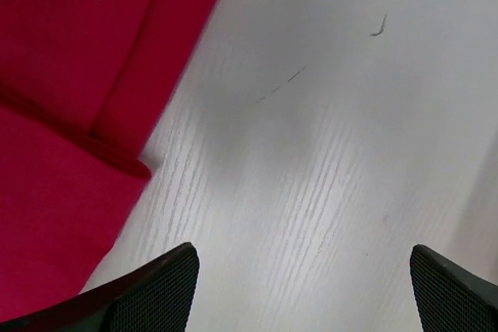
Prompt: find the forward offset of the folded red cloth near (61, 111) from the fingertips along the gripper's pointing direction
No need to be exact. Write numbers in words.
Response: Nine centimetres.

Prompt: to reach the folded red cloth near (61, 111) do the jaws go right?
Response: No.

